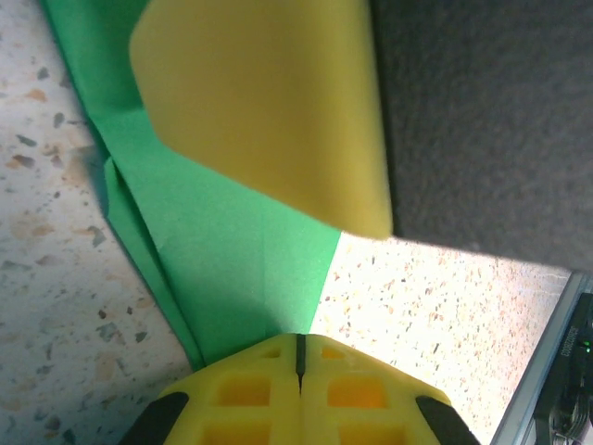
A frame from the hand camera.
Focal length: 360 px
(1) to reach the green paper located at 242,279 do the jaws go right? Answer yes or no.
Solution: No
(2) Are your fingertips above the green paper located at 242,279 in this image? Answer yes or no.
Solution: No
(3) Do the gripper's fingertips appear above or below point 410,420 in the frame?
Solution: Above
